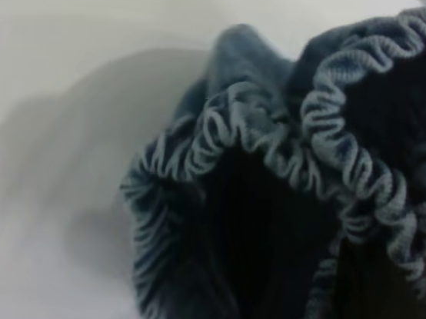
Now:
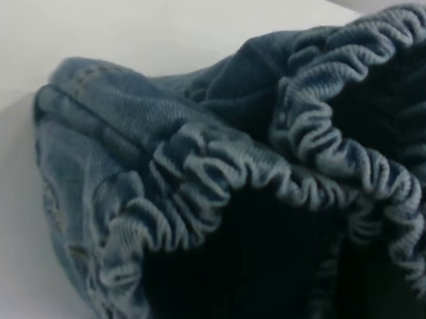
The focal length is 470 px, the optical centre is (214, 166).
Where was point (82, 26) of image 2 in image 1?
[309, 19]
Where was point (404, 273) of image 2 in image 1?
on the gripper
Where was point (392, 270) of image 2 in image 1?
on the gripper
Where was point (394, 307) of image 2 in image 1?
on the gripper
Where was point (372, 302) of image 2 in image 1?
on the gripper
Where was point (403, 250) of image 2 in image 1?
on the gripper
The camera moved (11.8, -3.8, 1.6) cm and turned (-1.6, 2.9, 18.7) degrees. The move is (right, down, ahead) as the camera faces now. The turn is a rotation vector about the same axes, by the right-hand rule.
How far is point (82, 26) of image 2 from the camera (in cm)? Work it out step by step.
In image 1: (309, 19)
Lens distortion: small
Corrected for the turn = (309, 19) rotated by (1.6, -2.9, -18.7) degrees = (231, -13)
Parallax in x = 231 − 82 = 149 px
Pixels from centre = 231 − 214 = 17 px
Depth = (focal length × move right − pixels from centre × move ahead) ÷ parallax = (470 × 11.8 − 17 × 1.6) ÷ 149 = (5546 − 27.2) ÷ 149 = 5518.8 ÷ 149 = 37.0 cm
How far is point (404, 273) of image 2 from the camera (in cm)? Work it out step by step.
In image 1: it moves with the camera, so can't triangulate
Depth ≈ 10.2 cm
